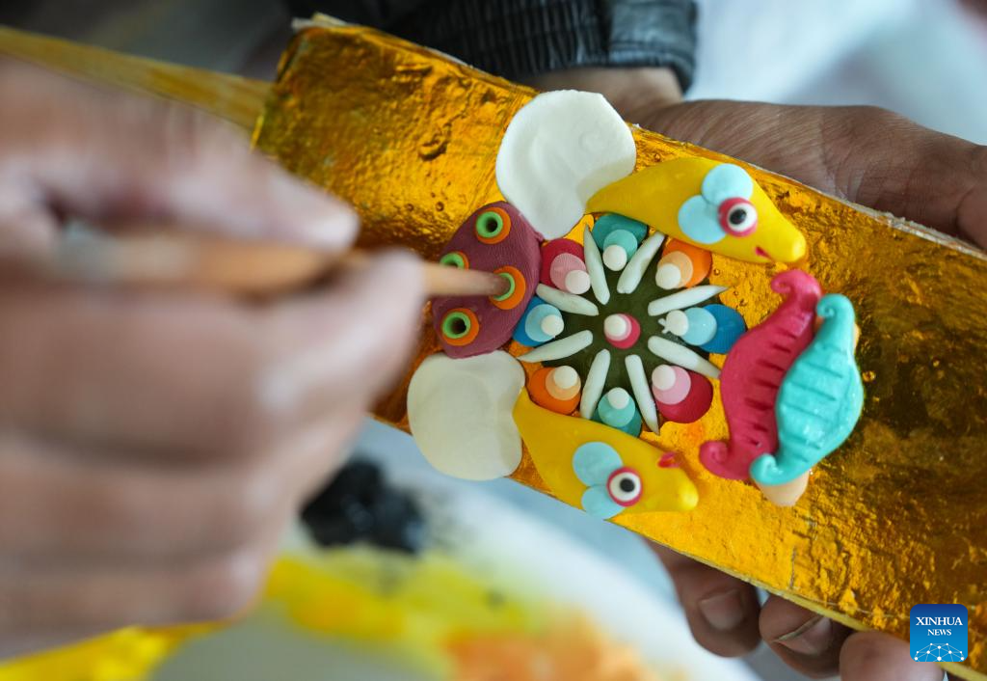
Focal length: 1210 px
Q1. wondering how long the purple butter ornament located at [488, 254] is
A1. 3.3 centimetres

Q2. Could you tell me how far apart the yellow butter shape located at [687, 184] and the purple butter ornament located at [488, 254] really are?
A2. 4.3 centimetres

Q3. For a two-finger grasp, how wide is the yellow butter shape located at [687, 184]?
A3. 1.7 centimetres

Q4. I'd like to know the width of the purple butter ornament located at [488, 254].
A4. 2.0 centimetres

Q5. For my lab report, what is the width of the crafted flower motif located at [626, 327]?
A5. 4.4 centimetres

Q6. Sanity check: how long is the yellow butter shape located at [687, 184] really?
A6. 4.2 centimetres

